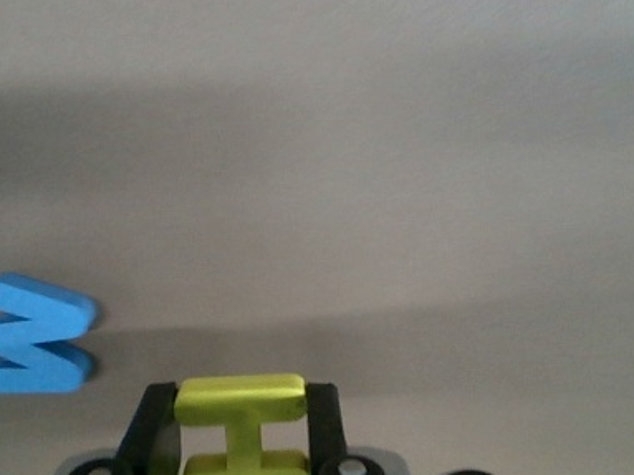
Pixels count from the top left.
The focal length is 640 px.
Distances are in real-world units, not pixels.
need distance the point at (374, 283) to the point at (571, 245)
=> roughly 6.2 centimetres
Taking depth into account, what's the distance between the point at (500, 60) and the point at (116, 401)?
=> roughly 16.0 centimetres
Distance of the point at (88, 419) from the lens?
=> roughly 21.3 centimetres
Can you tell me whether the point at (500, 60) or the point at (116, 401) is closer to the camera?
=> the point at (500, 60)
Is the point at (505, 189) in excess of 30 centimetres from the lens?
=> no
I'd like the distance from the camera to the point at (379, 217).
=> roughly 19.6 centimetres
Estimate the camera's range to the point at (571, 245).
=> roughly 20.4 centimetres
Work out how far the point at (374, 283) is from the camera's viewpoint.
=> roughly 20.3 centimetres
